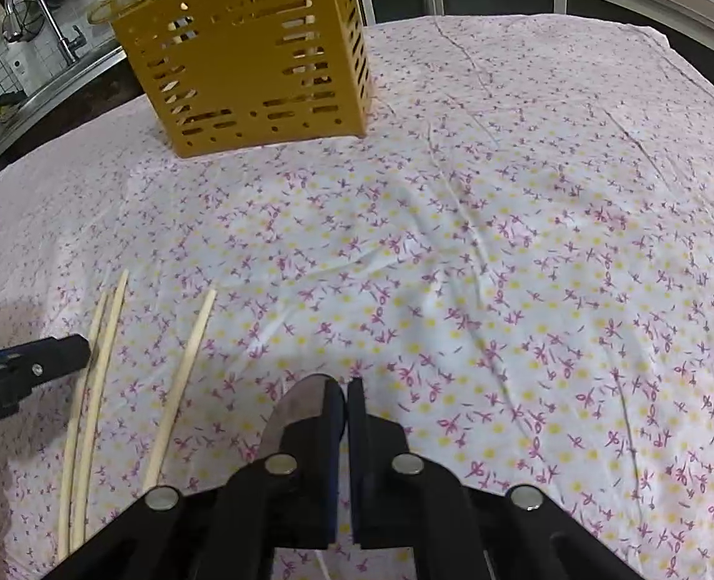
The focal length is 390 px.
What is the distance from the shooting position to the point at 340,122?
23.7 cm

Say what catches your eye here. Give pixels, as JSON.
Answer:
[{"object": "spoon", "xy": [299, 409]}]

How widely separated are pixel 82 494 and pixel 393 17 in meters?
1.42

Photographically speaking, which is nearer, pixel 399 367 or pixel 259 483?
pixel 259 483

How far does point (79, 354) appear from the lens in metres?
0.16

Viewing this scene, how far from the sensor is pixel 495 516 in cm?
6.9

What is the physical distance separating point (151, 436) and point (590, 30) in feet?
1.79

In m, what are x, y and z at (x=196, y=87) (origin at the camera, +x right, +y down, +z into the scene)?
(-0.108, -0.138, 0.220)

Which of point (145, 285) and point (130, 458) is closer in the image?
point (130, 458)

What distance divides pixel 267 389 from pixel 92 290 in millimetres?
149

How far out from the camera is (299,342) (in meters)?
0.16

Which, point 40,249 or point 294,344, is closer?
point 294,344

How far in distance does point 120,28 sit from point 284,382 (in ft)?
0.81

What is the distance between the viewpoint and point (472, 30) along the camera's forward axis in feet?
1.05

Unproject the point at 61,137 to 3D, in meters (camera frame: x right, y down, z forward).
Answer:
(-0.431, -0.225, 0.409)

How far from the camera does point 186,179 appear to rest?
25.0cm

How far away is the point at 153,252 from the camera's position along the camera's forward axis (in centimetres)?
21.3

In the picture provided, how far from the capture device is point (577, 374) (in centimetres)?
13.2
